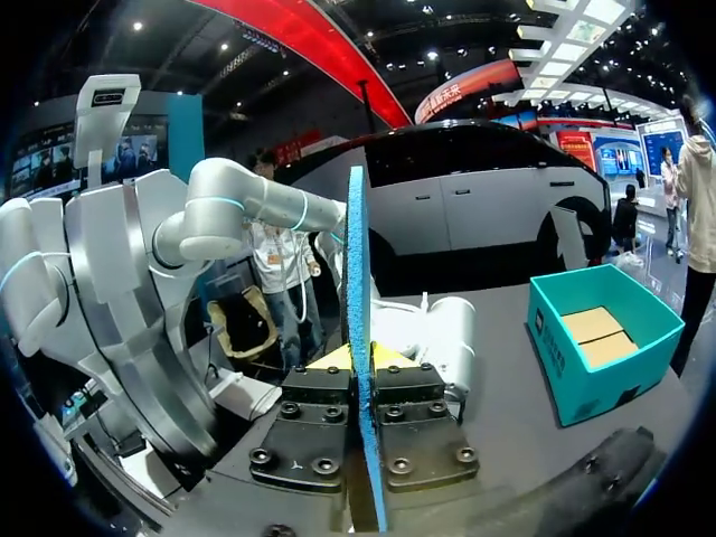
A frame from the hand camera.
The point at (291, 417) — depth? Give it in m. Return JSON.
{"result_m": 0.065}
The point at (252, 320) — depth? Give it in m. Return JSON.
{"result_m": 1.924}
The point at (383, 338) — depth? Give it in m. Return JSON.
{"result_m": 0.384}
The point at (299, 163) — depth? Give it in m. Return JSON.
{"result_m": 2.883}
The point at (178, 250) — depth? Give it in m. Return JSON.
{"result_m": 0.424}
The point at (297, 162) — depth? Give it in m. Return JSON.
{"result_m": 2.899}
